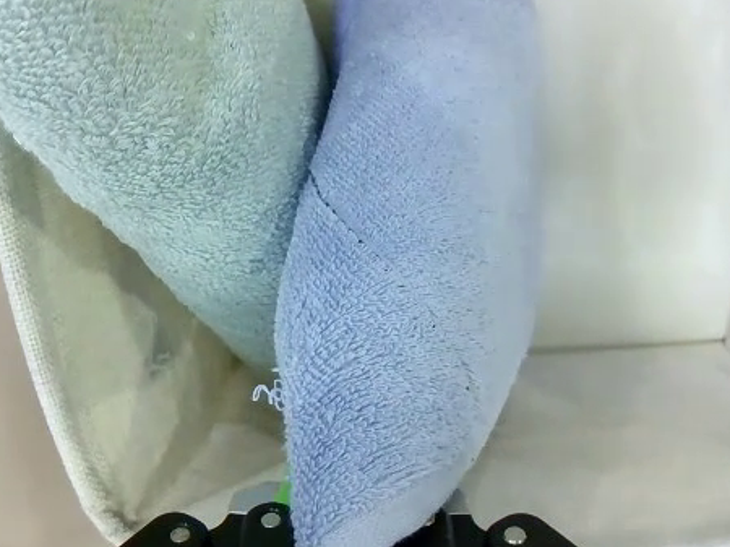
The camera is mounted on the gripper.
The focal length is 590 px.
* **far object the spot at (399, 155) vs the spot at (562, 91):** spot at (562, 91)
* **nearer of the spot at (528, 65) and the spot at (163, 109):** spot at (163, 109)
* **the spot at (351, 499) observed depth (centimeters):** 9.6
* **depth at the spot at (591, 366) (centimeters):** 26.5
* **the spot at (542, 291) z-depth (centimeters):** 26.8
